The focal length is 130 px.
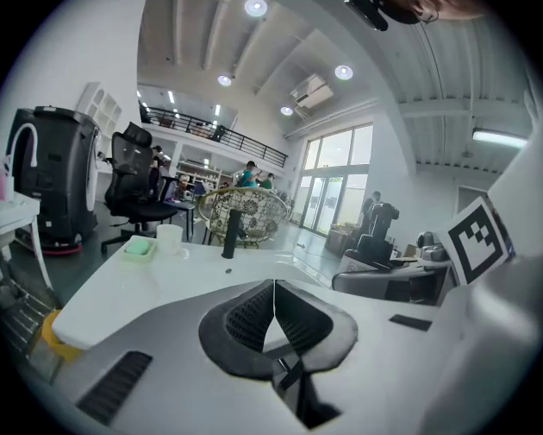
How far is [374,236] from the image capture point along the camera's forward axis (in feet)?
0.465

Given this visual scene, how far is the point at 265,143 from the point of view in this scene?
5.631 m

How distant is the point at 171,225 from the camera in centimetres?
36.2

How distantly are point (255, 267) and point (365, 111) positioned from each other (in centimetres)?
555.7

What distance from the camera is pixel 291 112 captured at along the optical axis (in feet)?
14.896

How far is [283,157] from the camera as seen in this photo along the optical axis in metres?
6.200

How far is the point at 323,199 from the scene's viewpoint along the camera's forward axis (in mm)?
4691

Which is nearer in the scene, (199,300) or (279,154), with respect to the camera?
(199,300)

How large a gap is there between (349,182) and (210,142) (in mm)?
5445

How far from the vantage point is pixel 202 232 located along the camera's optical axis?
192.4 centimetres

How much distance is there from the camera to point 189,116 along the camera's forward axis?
406.5 cm

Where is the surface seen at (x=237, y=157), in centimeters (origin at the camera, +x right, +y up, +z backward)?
(-147.8, 259.7, -524.5)

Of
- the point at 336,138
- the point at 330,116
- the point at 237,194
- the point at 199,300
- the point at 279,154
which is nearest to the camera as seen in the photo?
the point at 199,300

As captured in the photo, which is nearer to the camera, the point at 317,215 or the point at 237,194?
the point at 237,194

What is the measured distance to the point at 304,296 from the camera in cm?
7.6

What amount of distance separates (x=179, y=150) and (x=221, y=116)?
7.333 feet

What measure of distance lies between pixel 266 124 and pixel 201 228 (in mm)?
5599

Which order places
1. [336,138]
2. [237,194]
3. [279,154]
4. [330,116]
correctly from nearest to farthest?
[237,194]
[330,116]
[336,138]
[279,154]

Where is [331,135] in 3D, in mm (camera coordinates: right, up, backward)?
(2471, 3420, -4564)

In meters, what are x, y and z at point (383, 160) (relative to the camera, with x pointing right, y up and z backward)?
(3.049, 1.561, -2.692)

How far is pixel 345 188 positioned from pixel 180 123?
6886mm

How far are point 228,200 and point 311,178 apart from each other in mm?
5302

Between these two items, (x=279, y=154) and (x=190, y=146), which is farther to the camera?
(x=279, y=154)
